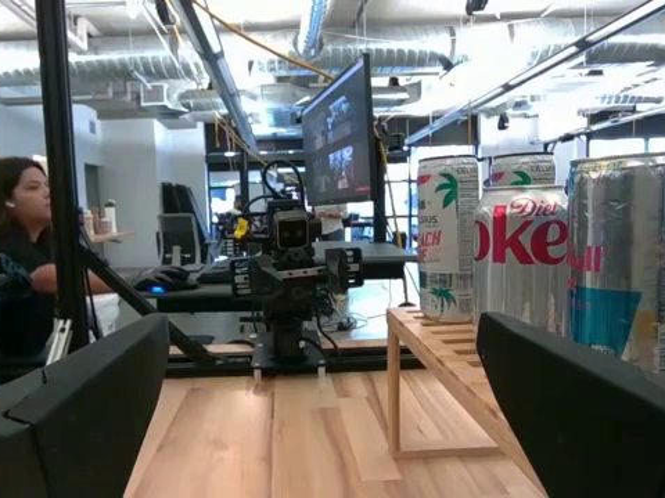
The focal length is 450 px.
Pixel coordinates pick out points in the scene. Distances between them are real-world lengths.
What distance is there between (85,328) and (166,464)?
349 millimetres

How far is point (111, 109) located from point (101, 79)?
60.4cm

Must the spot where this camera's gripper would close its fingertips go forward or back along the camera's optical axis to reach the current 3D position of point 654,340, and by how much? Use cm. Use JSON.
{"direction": "forward", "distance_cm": 13.7}

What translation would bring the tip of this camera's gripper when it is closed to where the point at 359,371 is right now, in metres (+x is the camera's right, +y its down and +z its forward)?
(0.045, 0.189, 0.663)

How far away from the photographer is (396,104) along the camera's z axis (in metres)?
5.20

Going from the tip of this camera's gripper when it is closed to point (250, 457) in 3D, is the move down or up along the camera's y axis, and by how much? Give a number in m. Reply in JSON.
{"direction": "down", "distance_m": 0.218}

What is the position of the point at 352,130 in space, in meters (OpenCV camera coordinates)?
(0.051, -0.324, 1.245)

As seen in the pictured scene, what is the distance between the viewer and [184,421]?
0.59 meters

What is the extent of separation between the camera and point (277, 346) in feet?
2.52

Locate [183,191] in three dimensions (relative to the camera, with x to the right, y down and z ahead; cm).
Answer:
(-176.4, -68.0, 516.7)

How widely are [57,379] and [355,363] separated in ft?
2.43

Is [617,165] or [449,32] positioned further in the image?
[449,32]

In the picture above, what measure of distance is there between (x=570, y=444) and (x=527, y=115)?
5964 millimetres

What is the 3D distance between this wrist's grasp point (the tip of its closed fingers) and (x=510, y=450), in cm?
18.1

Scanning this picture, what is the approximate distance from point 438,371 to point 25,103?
18.785 feet

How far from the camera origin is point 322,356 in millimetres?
772

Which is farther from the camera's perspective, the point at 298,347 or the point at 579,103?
the point at 579,103

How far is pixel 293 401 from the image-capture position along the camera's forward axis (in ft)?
2.13

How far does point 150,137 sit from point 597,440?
18.590 ft

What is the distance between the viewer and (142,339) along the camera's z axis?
8.7 cm

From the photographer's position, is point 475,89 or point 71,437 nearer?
point 71,437

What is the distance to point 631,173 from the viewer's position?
243 mm

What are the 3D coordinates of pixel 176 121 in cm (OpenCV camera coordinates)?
(-187.2, -153.8, 523.0)

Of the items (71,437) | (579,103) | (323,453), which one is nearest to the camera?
(71,437)

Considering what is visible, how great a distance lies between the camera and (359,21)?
416.4cm

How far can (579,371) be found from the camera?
0.08 metres

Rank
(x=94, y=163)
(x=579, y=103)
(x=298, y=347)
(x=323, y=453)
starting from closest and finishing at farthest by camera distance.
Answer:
1. (x=323, y=453)
2. (x=298, y=347)
3. (x=94, y=163)
4. (x=579, y=103)
